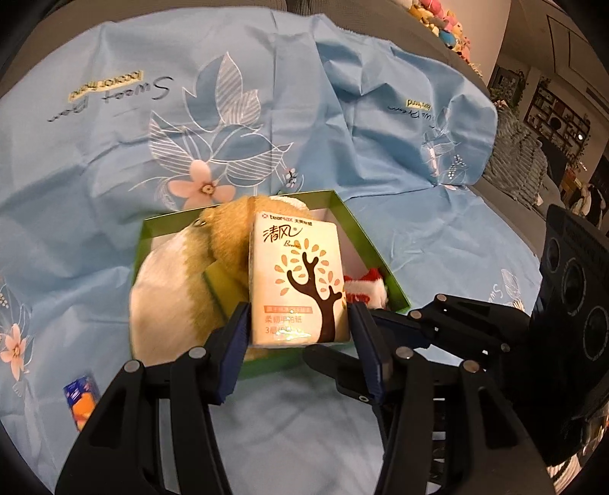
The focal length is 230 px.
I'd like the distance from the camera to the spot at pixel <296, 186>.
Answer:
35.4 cm
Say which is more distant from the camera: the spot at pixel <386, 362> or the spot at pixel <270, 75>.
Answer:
the spot at pixel <270, 75>
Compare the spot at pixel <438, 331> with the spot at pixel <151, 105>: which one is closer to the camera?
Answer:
the spot at pixel <438, 331>
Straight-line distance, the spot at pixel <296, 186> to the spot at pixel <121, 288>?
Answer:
30.6 cm
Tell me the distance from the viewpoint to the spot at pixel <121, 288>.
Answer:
25.0 cm
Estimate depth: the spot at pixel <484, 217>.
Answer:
52.0 cm
